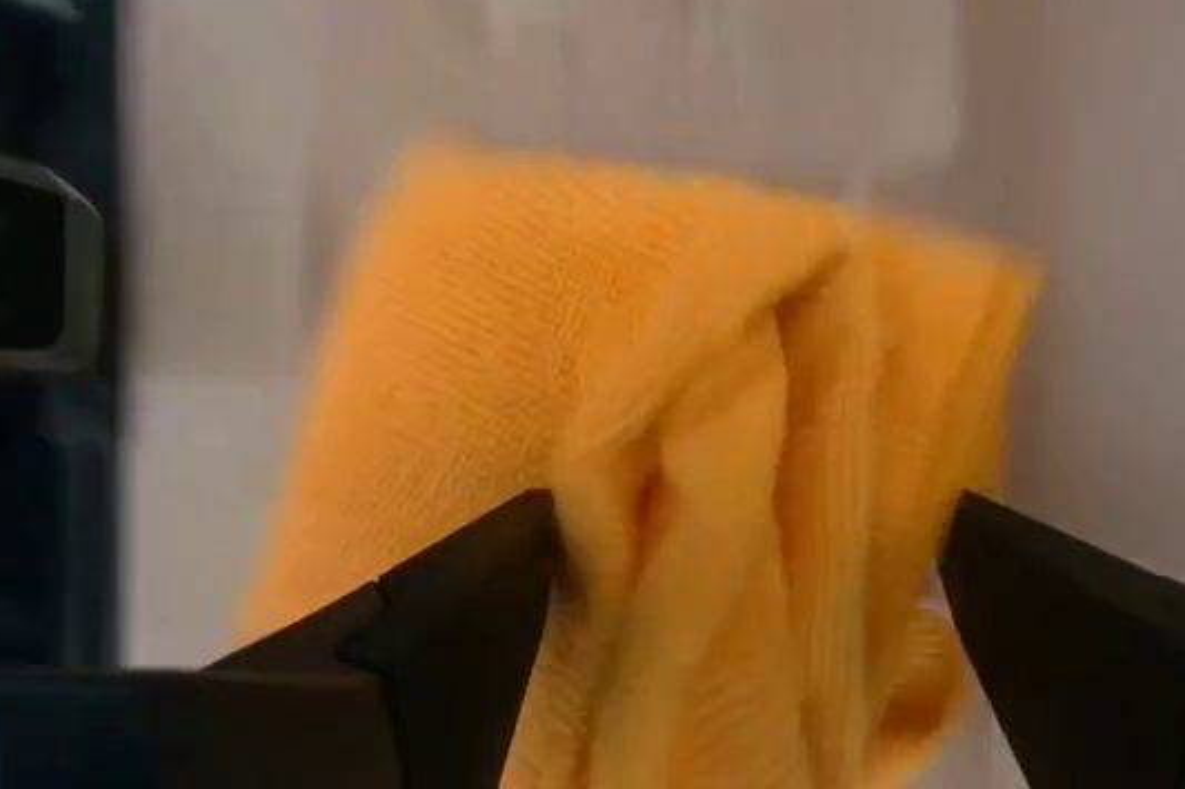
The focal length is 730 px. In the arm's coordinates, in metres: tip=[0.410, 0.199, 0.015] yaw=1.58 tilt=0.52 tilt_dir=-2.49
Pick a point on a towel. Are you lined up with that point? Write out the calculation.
Towel: at (701, 352)
Going straight down, the gripper lands at: (757, 517)
Gap right in the picture ≈ -0.004 m
Gap up in the picture ≈ 0.024 m
Picture right, in the arm's axes = (cos(yaw), sin(yaw)) = (cos(1.58), sin(1.58)) = (-0.009, 1.000)
Picture up, in the arm's axes = (-sin(yaw), cos(yaw)) = (-1.000, -0.009)
Move = gap right × picture right + gap up × picture up = -0.004 × (-0.009, 1.000) + 0.024 × (-1.000, -0.009) = (-0.024, -0.004) m
Goal = tip + move = (0.410, 0.199) + (-0.024, -0.004) = (0.386, 0.195) m
Distance to move = √((-0.024)² + (-0.004)²) = 0.024 m
Lined up (within 0.02 m)? 0.024 ≥ 0.02, so no
